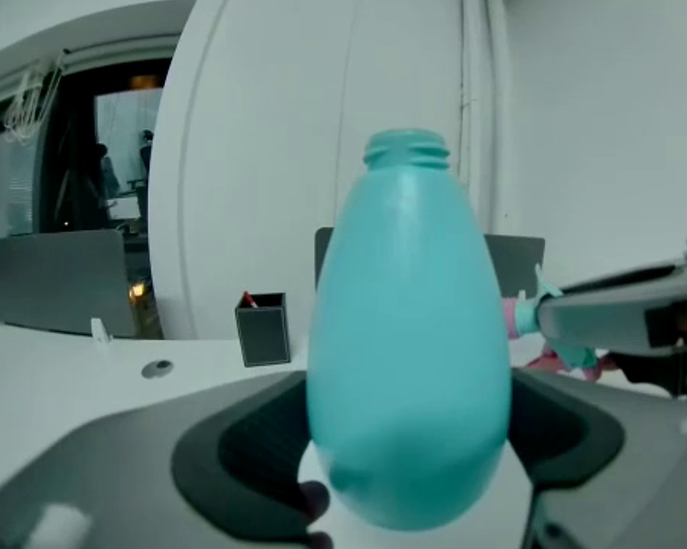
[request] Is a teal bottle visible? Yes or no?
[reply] Yes.
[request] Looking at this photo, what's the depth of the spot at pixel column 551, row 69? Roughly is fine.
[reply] 19 inches.
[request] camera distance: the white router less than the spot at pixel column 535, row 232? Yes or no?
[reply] No white router in view.
